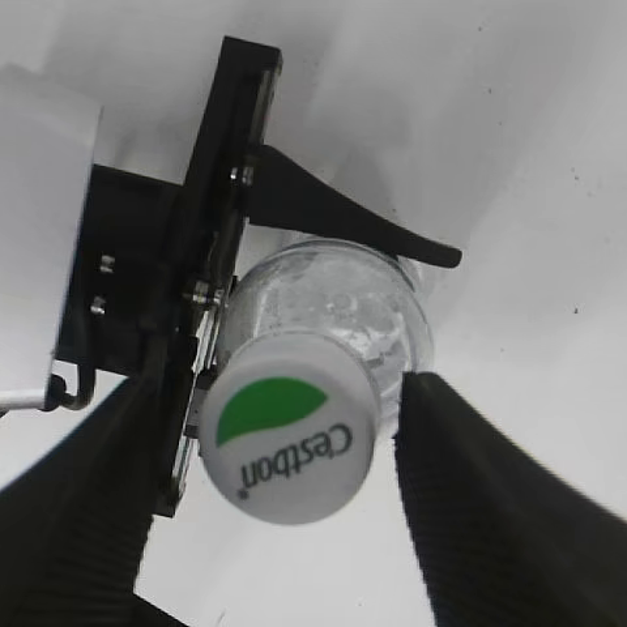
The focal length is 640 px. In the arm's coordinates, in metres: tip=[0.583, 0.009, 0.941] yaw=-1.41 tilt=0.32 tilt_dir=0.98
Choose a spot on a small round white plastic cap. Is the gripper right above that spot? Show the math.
Small round white plastic cap: pixel (291, 408)
Where the gripper would land: (279, 424)
Error right in the picture ≈ 0.005 m
Error up in the picture ≈ 0.008 m
Picture right, in the arm's axes = (cos(yaw), sin(yaw)) = (cos(-1.41), sin(-1.41)) = (0.160, -0.987)
Picture up, in the arm's axes = (-sin(yaw), cos(yaw)) = (0.987, 0.160)
Move = error right × picture right + error up × picture up = 0.005 × (0.160, -0.987) + 0.008 × (0.987, 0.160) = (0.009, -0.004) m
New position = tip + move = (0.583, 0.009) + (0.009, -0.004) = (0.592, 0.005) m
Length of the move = √(0.009² + (-0.004)²) = 0.010 m
Lined up (within 0.02 m)? 0.010 < 0.02, so yes
